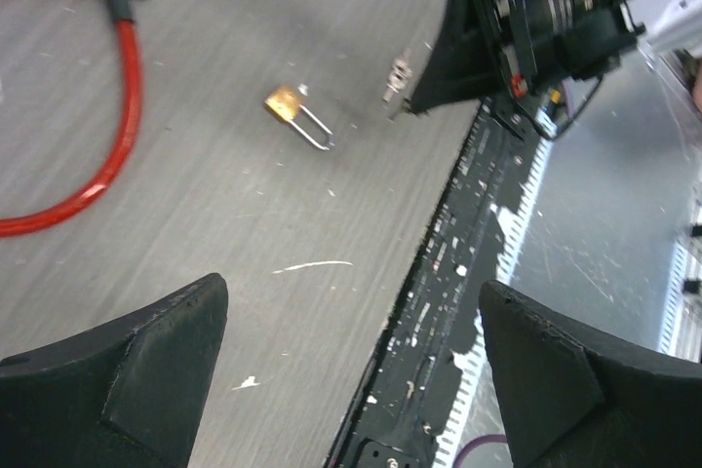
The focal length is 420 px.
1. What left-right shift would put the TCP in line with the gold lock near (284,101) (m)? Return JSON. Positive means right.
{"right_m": -0.066}
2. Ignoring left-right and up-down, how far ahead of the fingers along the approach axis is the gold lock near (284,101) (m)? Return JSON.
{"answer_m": 0.268}
